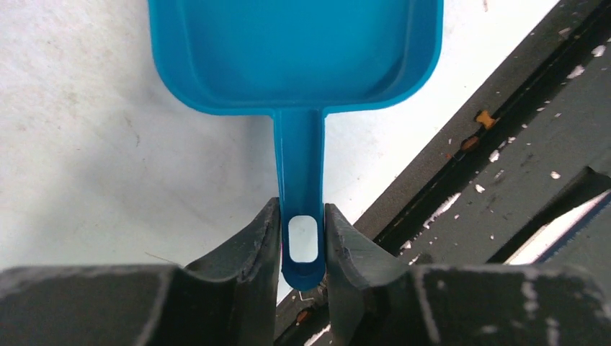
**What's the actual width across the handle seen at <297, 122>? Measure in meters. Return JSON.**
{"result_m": 0.018}

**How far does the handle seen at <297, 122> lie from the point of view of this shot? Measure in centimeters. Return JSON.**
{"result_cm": 13.1}

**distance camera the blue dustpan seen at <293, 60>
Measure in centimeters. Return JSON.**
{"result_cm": 14.2}

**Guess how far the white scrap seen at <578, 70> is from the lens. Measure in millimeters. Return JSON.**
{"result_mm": 148}

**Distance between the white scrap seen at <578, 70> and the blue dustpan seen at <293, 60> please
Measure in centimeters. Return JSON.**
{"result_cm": 13.7}

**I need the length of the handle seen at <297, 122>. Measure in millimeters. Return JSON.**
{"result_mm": 77}

